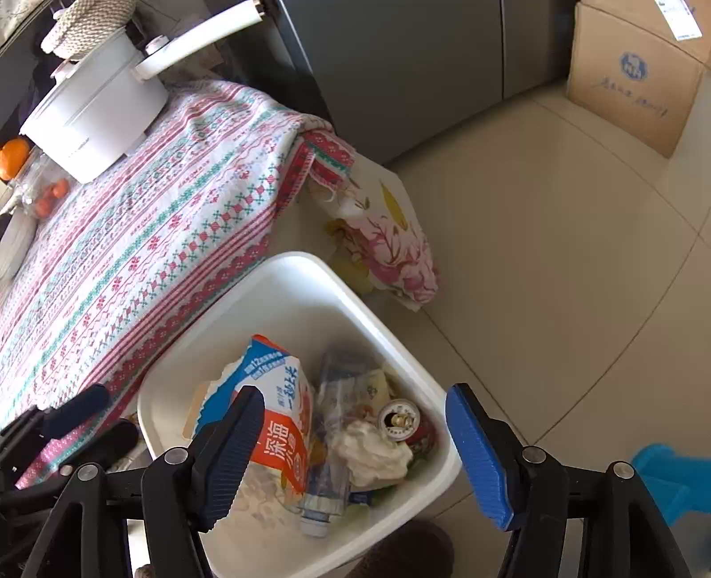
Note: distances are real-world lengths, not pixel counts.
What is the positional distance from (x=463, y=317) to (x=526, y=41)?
63.9cm

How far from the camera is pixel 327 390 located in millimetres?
409

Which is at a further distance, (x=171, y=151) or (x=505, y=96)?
(x=505, y=96)

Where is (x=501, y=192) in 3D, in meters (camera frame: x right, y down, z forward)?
(0.277, -0.204, 0.566)

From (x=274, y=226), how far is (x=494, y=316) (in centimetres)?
35.7

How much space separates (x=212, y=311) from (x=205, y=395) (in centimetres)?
7.4

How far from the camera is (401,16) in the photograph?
36.1cm

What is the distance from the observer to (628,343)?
40.1 cm

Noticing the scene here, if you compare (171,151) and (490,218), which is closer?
(171,151)

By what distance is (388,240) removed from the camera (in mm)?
344

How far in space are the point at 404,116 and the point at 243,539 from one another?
645 millimetres

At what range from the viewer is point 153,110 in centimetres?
37.8

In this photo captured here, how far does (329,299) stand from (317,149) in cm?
13.9

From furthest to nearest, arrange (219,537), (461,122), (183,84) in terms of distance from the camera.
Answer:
(461,122) → (183,84) → (219,537)

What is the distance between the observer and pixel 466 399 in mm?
86

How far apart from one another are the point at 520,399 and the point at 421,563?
26.4 centimetres

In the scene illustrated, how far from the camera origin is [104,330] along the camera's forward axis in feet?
0.763

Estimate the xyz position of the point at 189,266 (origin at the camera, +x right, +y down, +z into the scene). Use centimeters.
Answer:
(-12.8, -2.6, 23.1)

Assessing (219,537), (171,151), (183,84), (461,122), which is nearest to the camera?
(219,537)

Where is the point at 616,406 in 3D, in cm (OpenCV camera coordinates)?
(39.6, 16.2, 37.0)

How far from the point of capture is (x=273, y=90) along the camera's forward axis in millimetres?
567

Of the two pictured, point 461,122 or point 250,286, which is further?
point 461,122

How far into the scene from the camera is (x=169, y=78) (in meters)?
0.493
